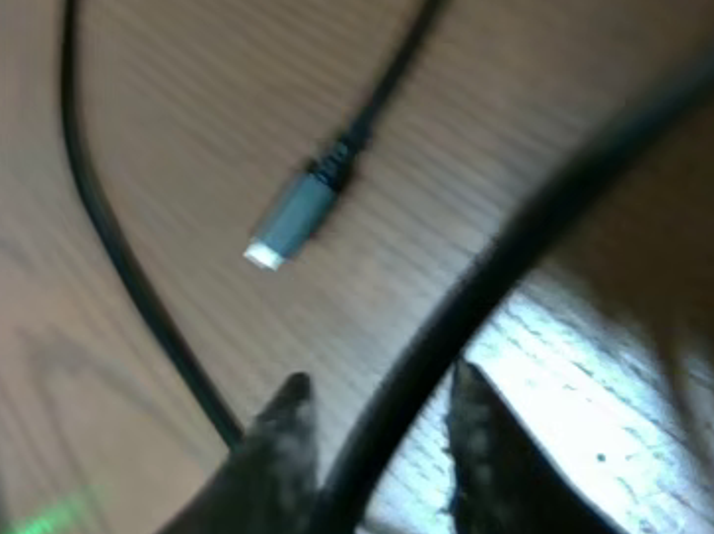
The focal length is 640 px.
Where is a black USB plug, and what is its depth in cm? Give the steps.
Position in the image: (290, 221)
Opposite edges: (286, 189), (324, 218)
Apparent size = √((324 − 286)² + (218 − 189)²) = 48 px
Real size ≈ 1.1 cm
Depth = focal length × real size / apparent size = 640 × 1.1 / 48 = 14.7 cm
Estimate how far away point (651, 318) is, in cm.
10.8
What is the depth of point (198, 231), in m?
0.174
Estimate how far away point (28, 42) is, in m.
0.213
